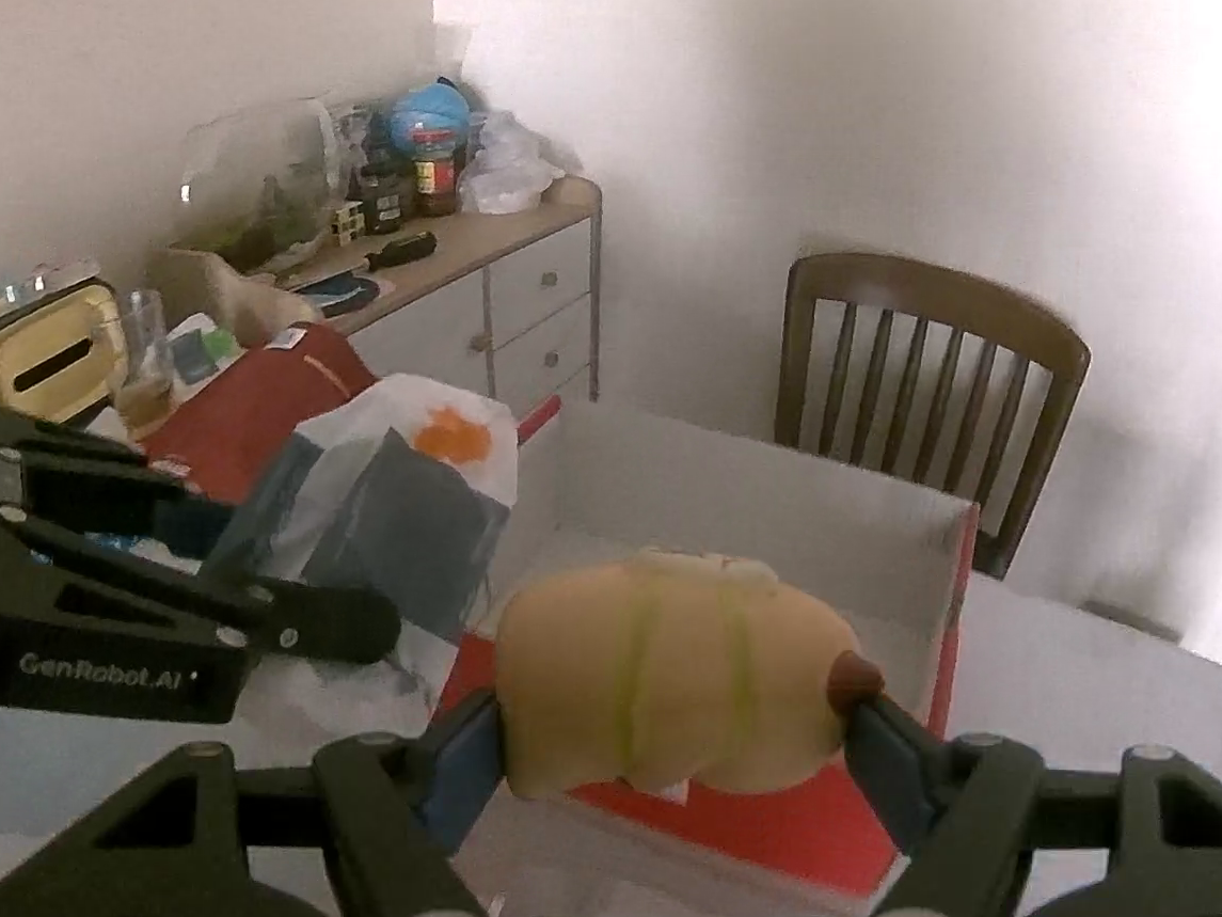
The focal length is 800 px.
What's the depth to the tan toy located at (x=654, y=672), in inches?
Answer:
Approx. 4.8 in
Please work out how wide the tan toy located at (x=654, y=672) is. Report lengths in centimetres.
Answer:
Approx. 3.9 cm
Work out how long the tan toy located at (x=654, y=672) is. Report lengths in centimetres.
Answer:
Approx. 5.6 cm
